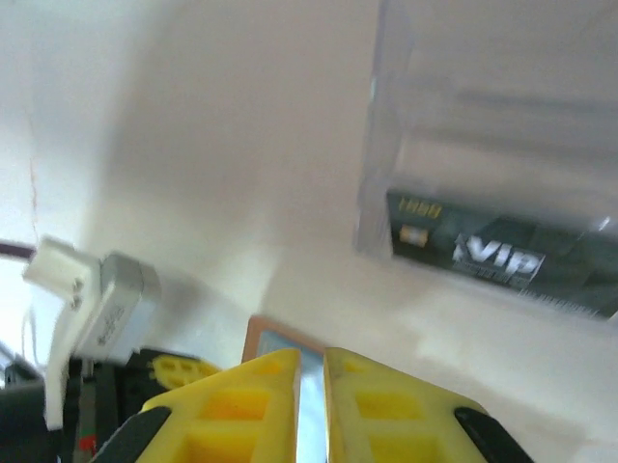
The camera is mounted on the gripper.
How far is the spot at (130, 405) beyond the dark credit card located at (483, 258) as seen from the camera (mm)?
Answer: 37 millimetres
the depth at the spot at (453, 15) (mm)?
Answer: 162 millimetres
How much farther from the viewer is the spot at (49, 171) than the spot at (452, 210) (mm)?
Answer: 199 millimetres
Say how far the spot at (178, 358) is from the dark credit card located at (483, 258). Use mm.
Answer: 187 millimetres
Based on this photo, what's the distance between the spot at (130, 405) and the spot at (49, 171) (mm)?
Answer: 251 millimetres
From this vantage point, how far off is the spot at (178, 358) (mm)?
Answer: 236 millimetres
